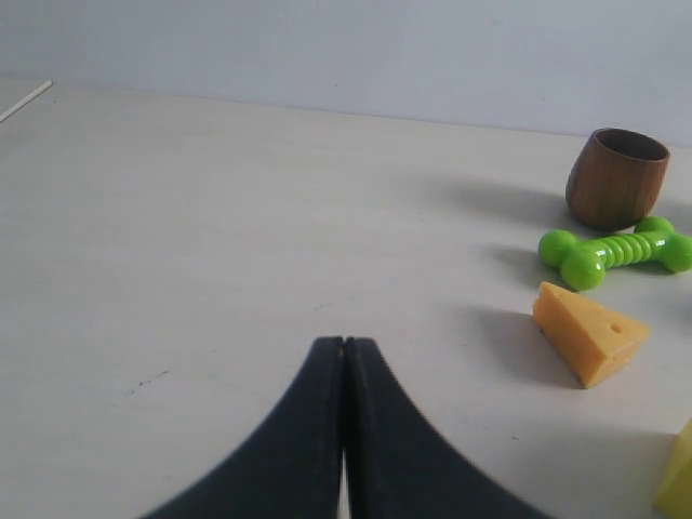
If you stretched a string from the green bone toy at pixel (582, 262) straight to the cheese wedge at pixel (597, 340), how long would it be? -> ~7.3 cm
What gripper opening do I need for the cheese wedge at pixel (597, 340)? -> ~3.5 cm
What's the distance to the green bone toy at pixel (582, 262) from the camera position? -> ~32.6 cm
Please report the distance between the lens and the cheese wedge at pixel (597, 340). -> ~26.5 cm
